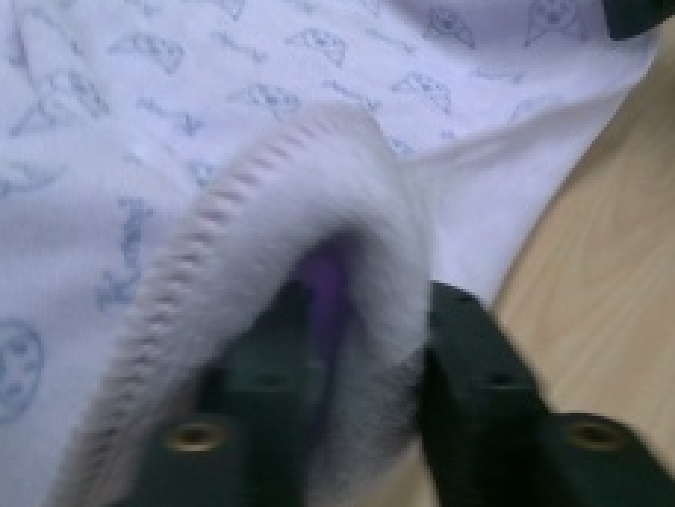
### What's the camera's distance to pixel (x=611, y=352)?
About 22.5 centimeters

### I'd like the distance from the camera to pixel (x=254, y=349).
About 8.4 centimeters

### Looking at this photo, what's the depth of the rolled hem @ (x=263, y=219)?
About 9.3 centimeters

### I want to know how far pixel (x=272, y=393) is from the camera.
About 7.5 centimeters

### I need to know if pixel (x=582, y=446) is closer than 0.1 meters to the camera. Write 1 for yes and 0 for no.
1

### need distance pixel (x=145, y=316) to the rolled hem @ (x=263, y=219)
About 2.2 centimeters

